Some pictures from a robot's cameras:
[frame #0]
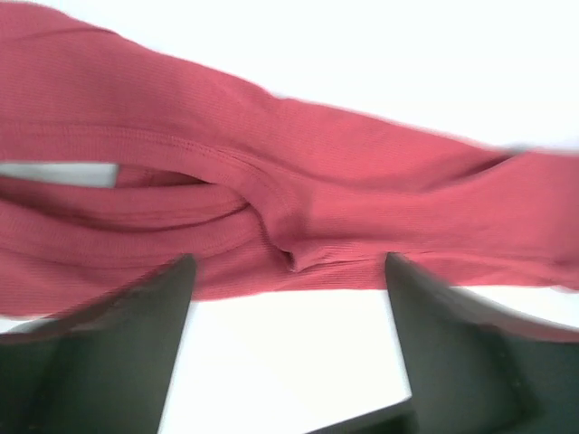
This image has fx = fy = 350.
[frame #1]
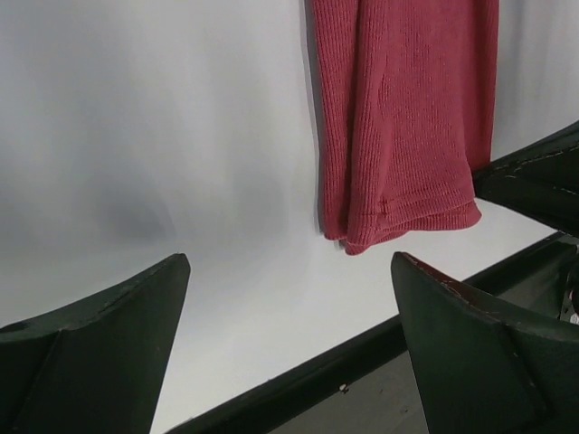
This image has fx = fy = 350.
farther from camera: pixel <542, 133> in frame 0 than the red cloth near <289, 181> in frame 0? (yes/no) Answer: Yes
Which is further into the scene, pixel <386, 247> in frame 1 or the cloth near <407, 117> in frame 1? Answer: Pixel <386, 247> in frame 1 is deeper.
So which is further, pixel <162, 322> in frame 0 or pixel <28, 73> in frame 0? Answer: pixel <28, 73> in frame 0
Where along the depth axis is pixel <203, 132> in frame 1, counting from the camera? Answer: It's 158 millimetres away.
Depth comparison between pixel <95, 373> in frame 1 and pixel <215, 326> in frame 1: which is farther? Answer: My answer is pixel <215, 326> in frame 1.
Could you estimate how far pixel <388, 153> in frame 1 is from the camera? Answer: 196 millimetres, roughly.
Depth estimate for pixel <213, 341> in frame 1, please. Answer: I'd estimate 191 millimetres.
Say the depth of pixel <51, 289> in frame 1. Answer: Maybe 146 millimetres.
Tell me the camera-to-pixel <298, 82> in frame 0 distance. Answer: Approximately 227 millimetres.
